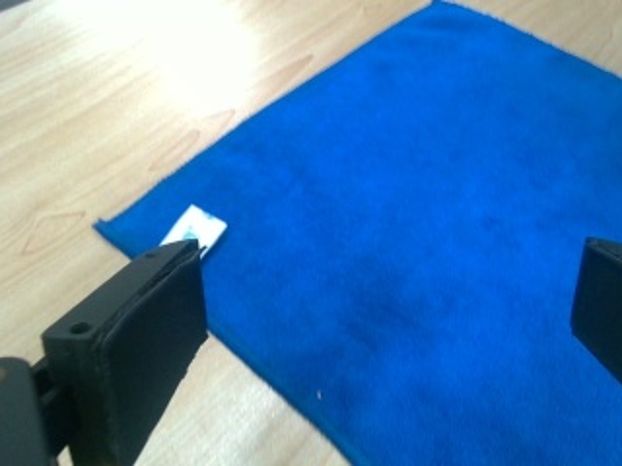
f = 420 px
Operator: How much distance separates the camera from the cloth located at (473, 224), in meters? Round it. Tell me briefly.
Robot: About 0.21 m.
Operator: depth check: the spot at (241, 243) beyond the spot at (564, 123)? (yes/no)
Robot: no
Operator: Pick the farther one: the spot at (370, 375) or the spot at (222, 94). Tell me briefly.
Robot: It would be the spot at (222, 94).
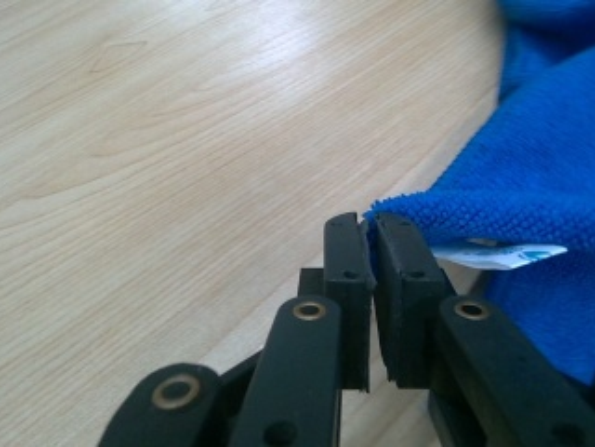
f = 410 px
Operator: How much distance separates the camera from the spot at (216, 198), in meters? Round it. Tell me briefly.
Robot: About 0.16 m.
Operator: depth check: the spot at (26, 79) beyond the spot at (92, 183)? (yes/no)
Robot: yes
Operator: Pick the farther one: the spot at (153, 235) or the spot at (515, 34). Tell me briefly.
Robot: It would be the spot at (515, 34).
